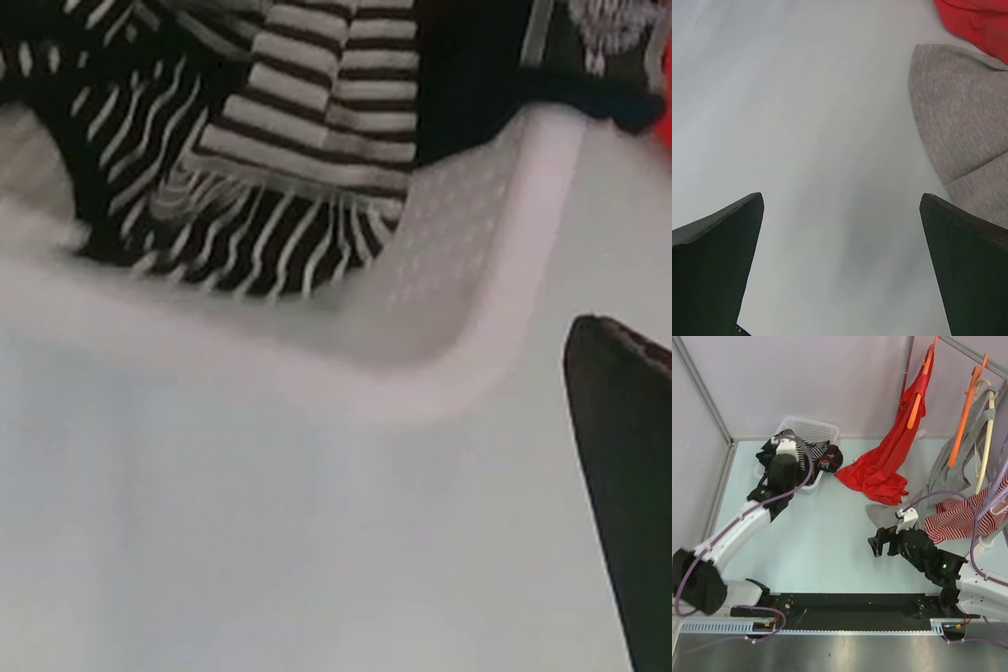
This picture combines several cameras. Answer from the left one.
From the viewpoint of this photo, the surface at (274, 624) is 0.35 m away.
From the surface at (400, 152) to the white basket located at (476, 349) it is 0.08 m.
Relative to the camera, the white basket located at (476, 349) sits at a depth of 0.27 m.
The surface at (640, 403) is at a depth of 0.12 m.
